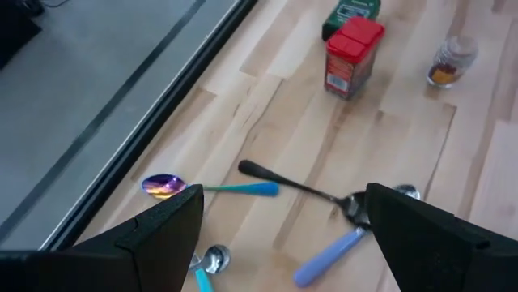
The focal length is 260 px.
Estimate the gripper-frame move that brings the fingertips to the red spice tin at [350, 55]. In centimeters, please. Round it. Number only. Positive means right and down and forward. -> 9, -5, 22
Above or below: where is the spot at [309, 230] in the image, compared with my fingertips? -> below
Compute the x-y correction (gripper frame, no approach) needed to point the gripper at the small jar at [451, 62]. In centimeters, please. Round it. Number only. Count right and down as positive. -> 22, -5
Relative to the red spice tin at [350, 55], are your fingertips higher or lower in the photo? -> lower
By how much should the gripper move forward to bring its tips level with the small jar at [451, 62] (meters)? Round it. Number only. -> 0.24
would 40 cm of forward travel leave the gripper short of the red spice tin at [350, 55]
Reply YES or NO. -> NO
